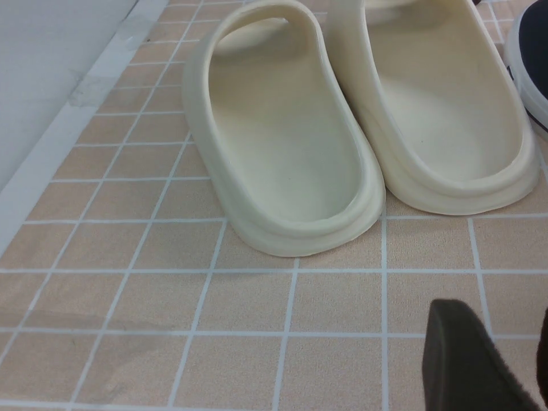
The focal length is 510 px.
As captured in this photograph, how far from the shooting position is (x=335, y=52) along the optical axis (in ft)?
1.210

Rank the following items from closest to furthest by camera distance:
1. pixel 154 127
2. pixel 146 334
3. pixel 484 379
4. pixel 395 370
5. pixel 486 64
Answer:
pixel 484 379, pixel 395 370, pixel 146 334, pixel 486 64, pixel 154 127

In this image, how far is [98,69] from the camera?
51.9cm

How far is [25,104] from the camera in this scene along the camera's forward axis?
508mm

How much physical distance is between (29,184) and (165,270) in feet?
0.515

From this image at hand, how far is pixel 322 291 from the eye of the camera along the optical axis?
0.902 ft

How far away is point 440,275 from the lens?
0.269 meters

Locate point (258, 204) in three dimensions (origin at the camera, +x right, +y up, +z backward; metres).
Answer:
(-0.008, 0.000, -0.290)

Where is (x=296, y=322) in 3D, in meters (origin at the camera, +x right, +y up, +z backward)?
(0.012, -0.060, -0.265)

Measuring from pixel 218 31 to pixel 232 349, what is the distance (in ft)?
0.671

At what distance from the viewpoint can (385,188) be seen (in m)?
0.313

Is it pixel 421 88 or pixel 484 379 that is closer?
pixel 484 379

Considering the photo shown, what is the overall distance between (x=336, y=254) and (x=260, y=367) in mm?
78

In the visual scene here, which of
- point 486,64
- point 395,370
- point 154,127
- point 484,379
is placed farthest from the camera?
point 154,127

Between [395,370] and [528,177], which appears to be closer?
[395,370]

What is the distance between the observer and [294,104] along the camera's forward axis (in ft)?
1.219

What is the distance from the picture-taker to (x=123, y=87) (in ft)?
1.589

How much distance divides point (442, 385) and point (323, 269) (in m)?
0.199

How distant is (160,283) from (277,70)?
0.602 feet

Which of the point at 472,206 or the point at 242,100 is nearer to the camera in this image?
the point at 472,206

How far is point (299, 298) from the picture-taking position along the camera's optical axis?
275 millimetres

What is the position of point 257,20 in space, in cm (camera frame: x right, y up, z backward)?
(-1.1, 12.9, -36.2)

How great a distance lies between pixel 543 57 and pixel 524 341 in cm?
20.3
